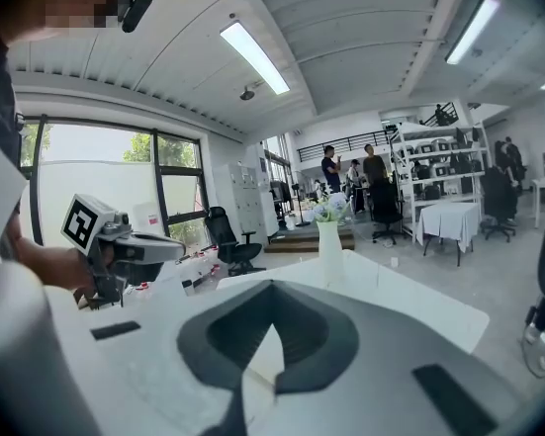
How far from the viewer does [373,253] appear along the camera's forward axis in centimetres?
205.1

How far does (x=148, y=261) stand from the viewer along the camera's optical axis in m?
0.18

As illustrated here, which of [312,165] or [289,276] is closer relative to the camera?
[289,276]

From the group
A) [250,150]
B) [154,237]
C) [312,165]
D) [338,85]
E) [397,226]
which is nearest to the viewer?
[154,237]

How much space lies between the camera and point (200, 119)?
7.400 feet

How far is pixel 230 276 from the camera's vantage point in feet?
7.58

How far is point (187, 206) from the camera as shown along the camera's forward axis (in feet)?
8.37

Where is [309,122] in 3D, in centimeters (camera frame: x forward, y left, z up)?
(283.2, -80.0, 209.9)

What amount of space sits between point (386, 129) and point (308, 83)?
3.61 m

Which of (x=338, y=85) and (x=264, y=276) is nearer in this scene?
(x=264, y=276)

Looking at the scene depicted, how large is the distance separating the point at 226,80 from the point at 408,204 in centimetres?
379.2

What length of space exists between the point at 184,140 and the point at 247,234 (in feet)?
7.15

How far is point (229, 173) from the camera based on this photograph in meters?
2.50

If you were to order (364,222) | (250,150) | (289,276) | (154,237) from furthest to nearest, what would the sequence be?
(250,150) → (364,222) → (289,276) → (154,237)

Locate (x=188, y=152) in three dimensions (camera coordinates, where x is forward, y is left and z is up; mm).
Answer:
(2546, 1662, 1264)

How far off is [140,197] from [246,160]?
8.512ft

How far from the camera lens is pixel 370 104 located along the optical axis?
87.10 inches

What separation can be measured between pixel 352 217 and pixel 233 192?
3.15 m

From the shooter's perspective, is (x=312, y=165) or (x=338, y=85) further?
(x=312, y=165)

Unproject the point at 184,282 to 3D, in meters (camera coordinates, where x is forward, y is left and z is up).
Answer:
(1.812, 1.207, -0.897)

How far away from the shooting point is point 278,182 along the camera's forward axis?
14.572 feet

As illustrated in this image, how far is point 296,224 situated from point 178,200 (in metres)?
3.02

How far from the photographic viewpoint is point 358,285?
0.46 m
